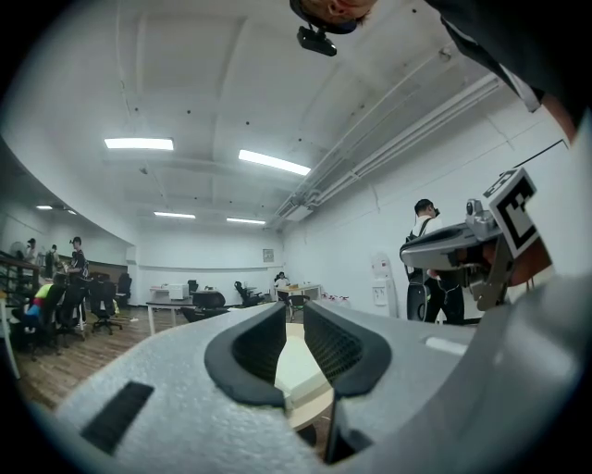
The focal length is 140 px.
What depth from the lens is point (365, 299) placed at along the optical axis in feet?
8.197

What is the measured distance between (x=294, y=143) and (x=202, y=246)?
177.86 inches

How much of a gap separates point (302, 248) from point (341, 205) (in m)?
2.072

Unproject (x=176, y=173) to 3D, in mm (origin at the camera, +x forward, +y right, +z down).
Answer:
(2620, -2866, -1413)

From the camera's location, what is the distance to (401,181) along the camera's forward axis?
2.067 m

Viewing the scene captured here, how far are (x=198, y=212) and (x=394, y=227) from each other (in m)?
5.547

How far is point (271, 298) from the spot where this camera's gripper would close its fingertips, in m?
5.691

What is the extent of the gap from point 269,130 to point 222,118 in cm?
88.5

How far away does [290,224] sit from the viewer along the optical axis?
218.00 inches

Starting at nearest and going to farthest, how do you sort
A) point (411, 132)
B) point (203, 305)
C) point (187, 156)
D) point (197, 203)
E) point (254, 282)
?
point (203, 305)
point (411, 132)
point (187, 156)
point (197, 203)
point (254, 282)

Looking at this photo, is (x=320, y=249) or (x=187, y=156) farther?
(x=320, y=249)

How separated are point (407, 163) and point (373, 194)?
2.925 feet

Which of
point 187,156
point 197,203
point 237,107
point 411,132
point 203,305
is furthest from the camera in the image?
point 197,203

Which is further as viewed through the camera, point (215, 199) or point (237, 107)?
point (215, 199)

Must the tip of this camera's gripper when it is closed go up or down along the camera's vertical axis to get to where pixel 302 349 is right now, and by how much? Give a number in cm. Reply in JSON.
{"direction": "down", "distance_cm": 45.9}

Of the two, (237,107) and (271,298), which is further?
(271,298)

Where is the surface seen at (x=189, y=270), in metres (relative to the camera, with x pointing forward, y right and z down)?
(4.093, -3.685, 1.339)

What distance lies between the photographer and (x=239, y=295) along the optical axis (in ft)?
15.308

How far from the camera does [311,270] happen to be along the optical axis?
4156 millimetres

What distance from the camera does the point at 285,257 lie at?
5.757 meters

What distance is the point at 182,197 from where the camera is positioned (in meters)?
3.469

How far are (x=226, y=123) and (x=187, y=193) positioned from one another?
8.034 ft

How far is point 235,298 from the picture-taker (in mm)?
4575

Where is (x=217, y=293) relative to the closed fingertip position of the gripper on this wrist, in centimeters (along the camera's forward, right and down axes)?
(96.9, -68.8, 48.8)

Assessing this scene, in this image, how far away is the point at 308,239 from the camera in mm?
4448

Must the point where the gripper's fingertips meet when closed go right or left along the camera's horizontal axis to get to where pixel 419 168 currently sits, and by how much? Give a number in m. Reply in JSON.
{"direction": "right", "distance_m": 2.072}

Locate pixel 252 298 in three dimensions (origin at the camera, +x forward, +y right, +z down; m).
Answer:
(3.714, -1.247, 1.908)
